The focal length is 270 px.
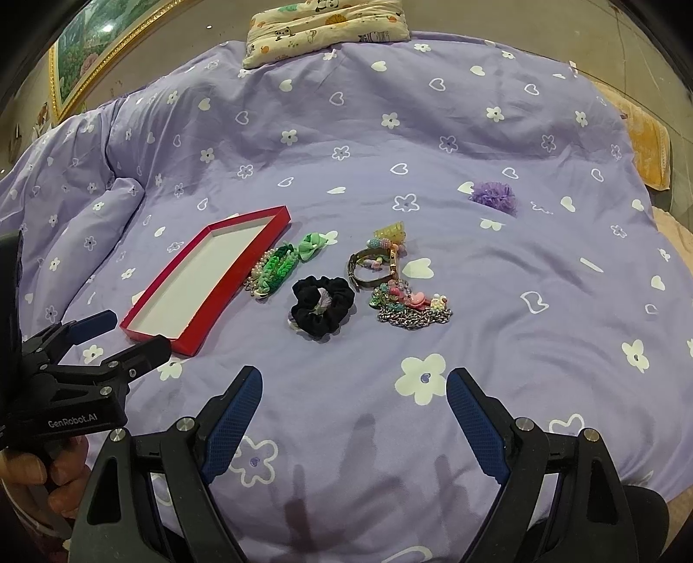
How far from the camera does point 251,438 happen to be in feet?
0.56

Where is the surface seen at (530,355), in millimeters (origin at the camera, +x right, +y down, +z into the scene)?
(151, 50, 185)

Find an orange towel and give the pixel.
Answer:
[647, 147]

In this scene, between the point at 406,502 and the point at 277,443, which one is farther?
the point at 277,443

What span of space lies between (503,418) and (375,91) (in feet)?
2.16

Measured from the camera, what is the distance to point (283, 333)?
256mm

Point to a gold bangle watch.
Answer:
(374, 269)

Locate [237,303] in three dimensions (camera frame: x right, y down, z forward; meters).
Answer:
(-0.141, 0.008, 0.306)

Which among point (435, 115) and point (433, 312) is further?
point (435, 115)

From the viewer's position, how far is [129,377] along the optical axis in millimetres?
103

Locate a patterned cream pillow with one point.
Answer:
(325,30)

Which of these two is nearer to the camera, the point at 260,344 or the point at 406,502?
the point at 406,502

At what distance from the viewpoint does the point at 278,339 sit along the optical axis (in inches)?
9.87

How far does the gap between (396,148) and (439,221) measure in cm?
27.3

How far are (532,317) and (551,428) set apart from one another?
0.371 feet

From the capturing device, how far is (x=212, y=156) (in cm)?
56.5

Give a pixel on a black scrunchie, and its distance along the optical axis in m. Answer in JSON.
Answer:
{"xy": [322, 303], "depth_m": 0.254}

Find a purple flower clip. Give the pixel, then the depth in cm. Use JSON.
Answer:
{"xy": [494, 195], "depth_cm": 35.0}

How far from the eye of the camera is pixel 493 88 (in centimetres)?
40.2

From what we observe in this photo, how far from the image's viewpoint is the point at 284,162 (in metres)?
0.56

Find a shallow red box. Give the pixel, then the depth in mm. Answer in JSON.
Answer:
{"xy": [190, 338], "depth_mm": 245}

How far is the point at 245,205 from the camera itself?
1.738 feet

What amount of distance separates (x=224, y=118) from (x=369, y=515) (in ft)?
2.58
